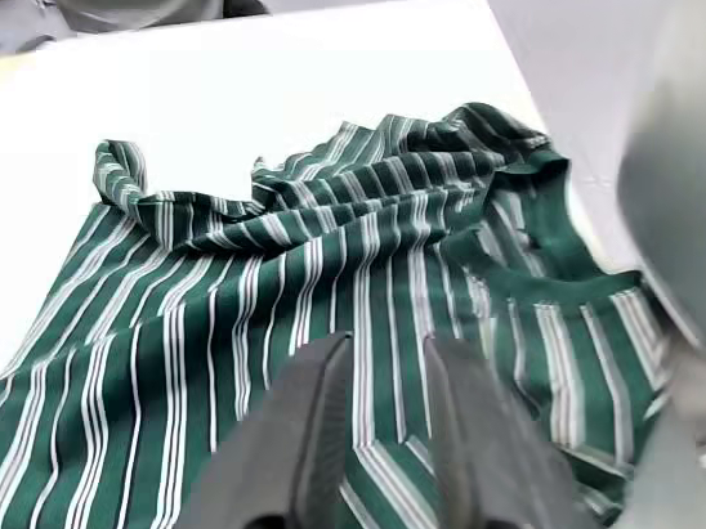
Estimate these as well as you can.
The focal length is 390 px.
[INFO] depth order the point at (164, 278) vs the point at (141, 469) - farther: The point at (164, 278)
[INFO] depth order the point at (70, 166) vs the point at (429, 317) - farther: The point at (70, 166)
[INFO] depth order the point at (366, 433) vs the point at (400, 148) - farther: The point at (400, 148)
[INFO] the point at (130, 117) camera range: 45 centimetres
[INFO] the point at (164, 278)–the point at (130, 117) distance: 27 centimetres
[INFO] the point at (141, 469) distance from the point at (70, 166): 33 centimetres
